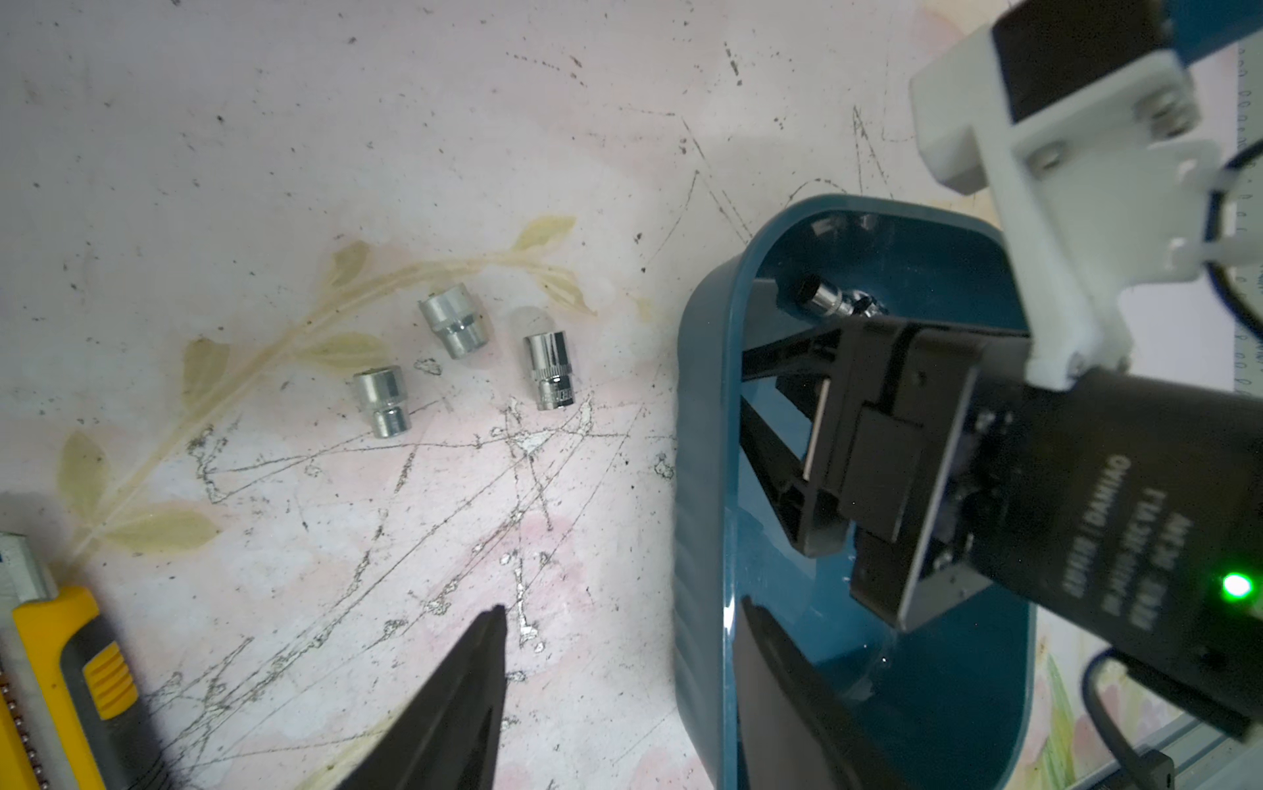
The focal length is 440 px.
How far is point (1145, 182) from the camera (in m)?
0.10
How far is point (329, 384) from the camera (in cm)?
16.5
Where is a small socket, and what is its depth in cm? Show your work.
Pixel: (379, 385)
Opposite edges: (374, 368), (394, 435)
Apparent size = sqrt((394 - 374)^2 + (435 - 368)^2) = 70 px
True size ≈ 2.4 cm
Distance from the camera = focal length * true size / apparent size = 440 * 2.4 / 70 = 15.1 cm
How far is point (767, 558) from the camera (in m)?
0.23
